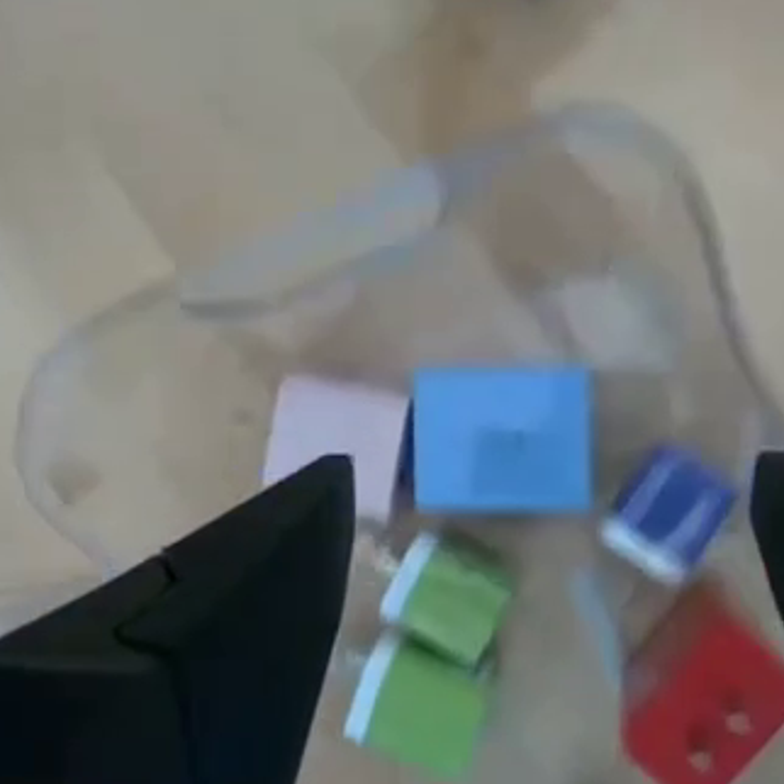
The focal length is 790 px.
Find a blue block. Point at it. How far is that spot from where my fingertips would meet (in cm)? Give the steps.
Where the fingertips would meet: at (564, 488), depth ≈ 10.9 cm
Blue block: at (500, 417), depth ≈ 24.3 cm
Ahead = object depth - fingertip depth = 24.3 - 10.9 = 13.4 cm
Right of the fingertips ≈ -0.7 cm
Down from the fingertips ≈ 0.1 cm
Total distance = √(ahead² + right² + down²) = √(13.4² + (-0.7)² + 0.1²) = 13.4 cm
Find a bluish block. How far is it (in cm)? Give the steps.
Position in the image: (678, 495)
Edges: (636, 566), (702, 463)
Span in pixels = √((702 - 636)² + (566 - 463)²) = 122 px
Actual span ≈ 3.6 cm
Depth = focal length · actual span / span in pixels = 790 · 3.6 / 122 = 23.3 cm
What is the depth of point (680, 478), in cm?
23.6
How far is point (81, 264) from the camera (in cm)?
30.4
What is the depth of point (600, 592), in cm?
26.3
